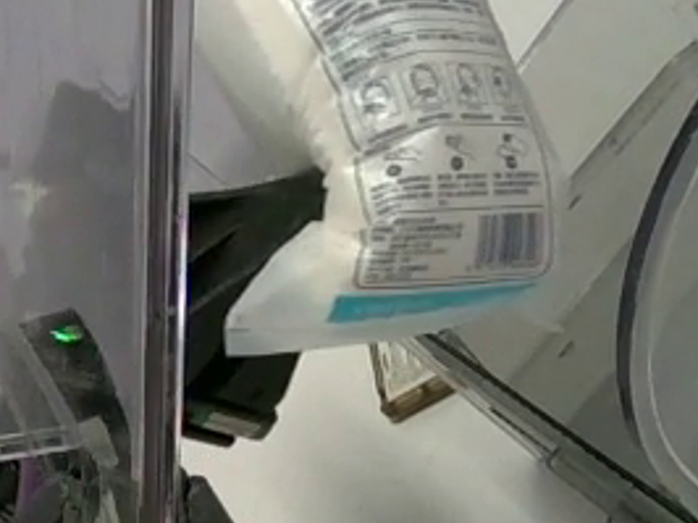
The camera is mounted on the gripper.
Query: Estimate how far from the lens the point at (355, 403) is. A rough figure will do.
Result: 62 cm
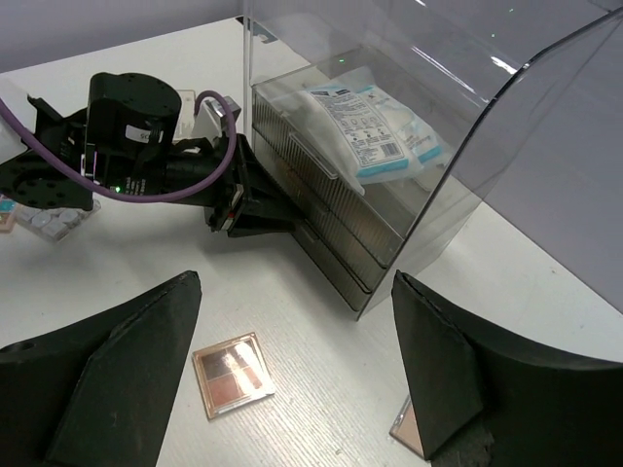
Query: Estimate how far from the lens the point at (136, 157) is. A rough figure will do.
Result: 33 cm
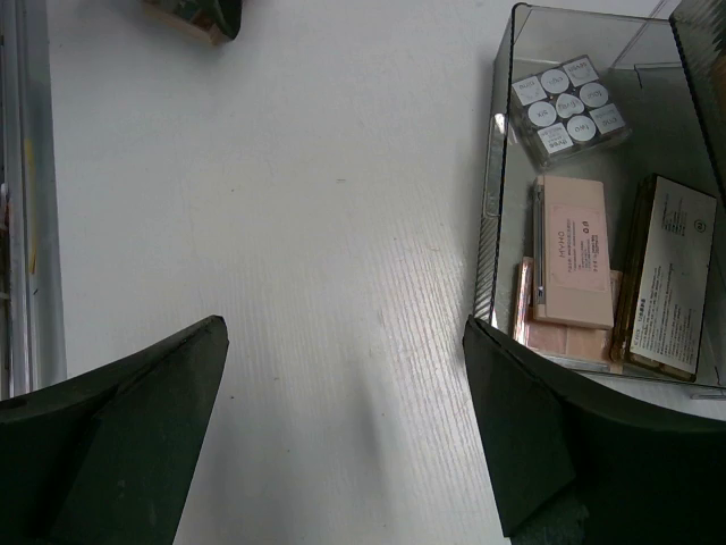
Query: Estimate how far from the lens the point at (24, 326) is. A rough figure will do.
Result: 29 cm
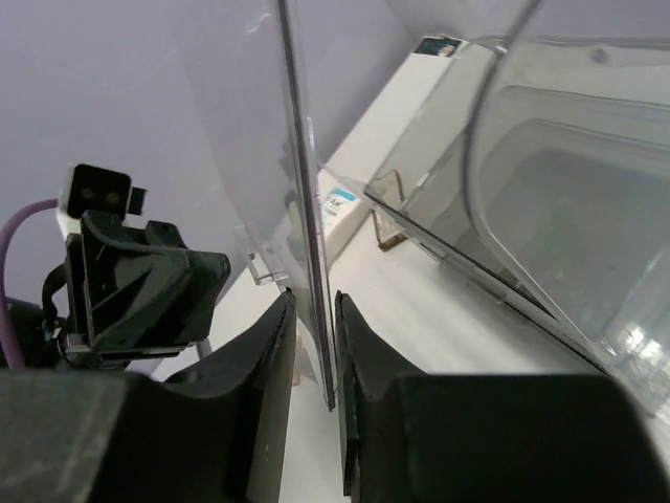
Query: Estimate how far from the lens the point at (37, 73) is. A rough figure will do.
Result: 58 cm
